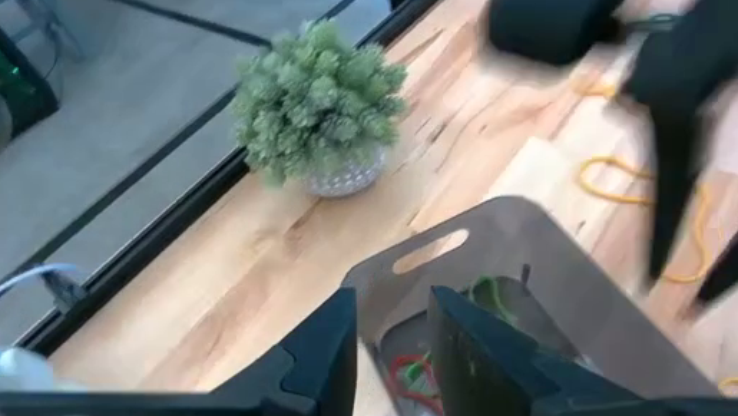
Query: How much farther away does the point at <136, 125> sit than the point at <0, 379>? (Unit: centimetres)
Result: That's about 191.2 cm.
Query: From where the camera sits, does the point at <250, 211> lie nearer than the point at <669, 291>?
Result: No
Query: What's the distance to the point at <619, 274> from the camera position? (Unit: centimetres)
Result: 34.3 cm, roughly.
Query: For this image, determine the depth of the point at <341, 375>. (Unit: centimetres)
Result: Depth: 7.2 cm.
